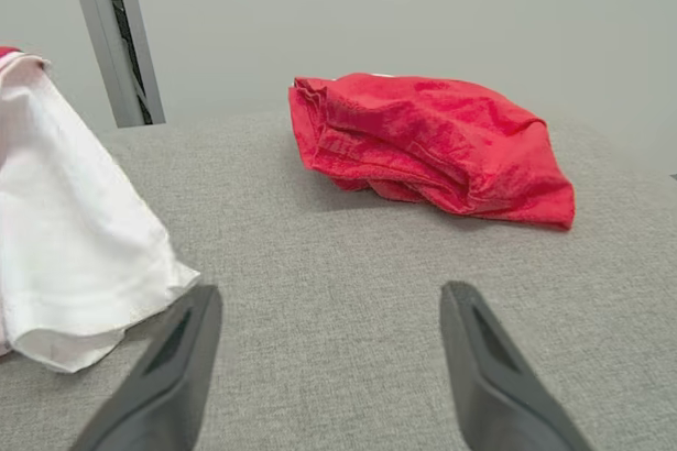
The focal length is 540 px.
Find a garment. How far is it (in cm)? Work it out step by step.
Position in the image: (424, 139)
Endpoints: (293, 124), (555, 161)
Size in pixels = √((555 − 293)² + (161 − 124)²) = 265 px
Real size ≈ 15.2 cm
Depth = focal length × real size ÷ size in pixels = 540 × 15.2 ÷ 265 = 31.0 cm
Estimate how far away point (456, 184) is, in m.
0.295
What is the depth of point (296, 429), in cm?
20.2
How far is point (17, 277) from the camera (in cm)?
22.2
